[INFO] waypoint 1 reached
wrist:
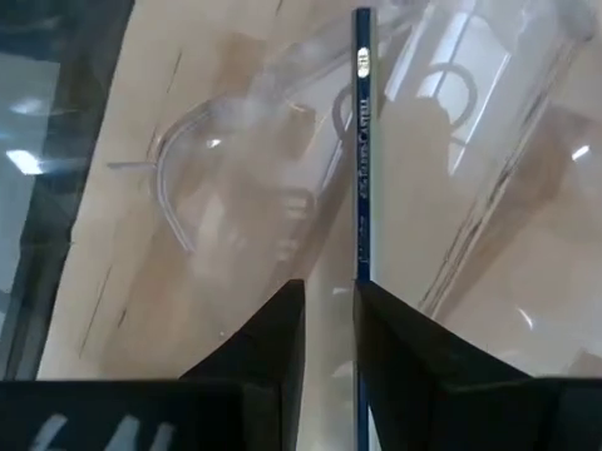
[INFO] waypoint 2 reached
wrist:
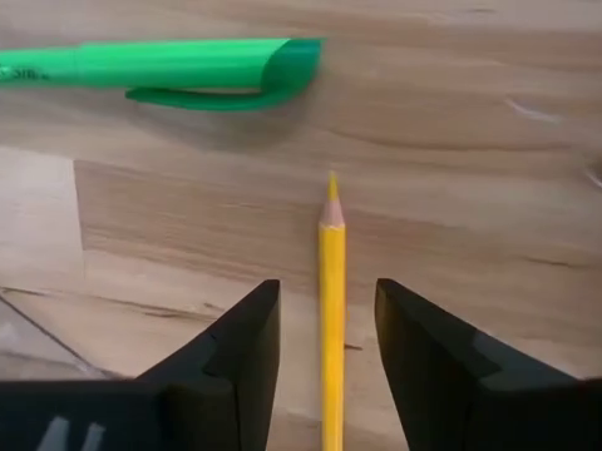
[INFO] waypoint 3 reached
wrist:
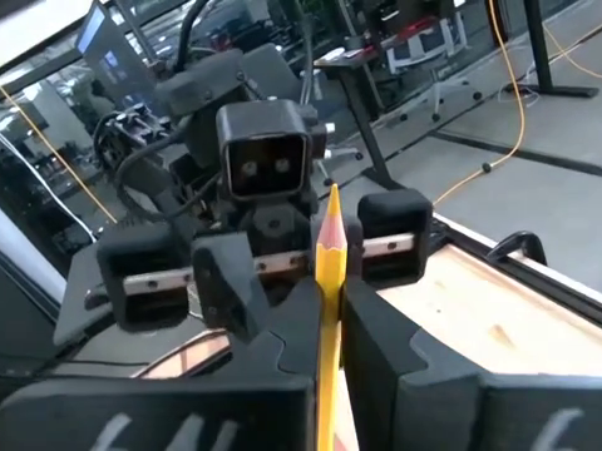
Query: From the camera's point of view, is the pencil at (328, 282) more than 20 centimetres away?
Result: No
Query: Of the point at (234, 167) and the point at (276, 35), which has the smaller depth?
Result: The point at (234, 167) sits closer.
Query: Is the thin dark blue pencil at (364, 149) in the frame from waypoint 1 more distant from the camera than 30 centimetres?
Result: No
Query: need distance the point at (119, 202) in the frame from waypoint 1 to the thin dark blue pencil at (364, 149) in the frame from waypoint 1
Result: That's roughly 9.6 centimetres.
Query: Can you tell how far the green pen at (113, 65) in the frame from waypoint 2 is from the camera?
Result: I'd say 10.6 centimetres.
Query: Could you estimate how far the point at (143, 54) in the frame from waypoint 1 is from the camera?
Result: It's 14.5 centimetres away.
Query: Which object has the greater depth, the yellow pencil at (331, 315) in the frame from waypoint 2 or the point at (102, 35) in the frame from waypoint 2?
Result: The yellow pencil at (331, 315) in the frame from waypoint 2 lies farther out.
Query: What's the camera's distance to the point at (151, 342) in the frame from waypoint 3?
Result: Looks like 262.3 centimetres.
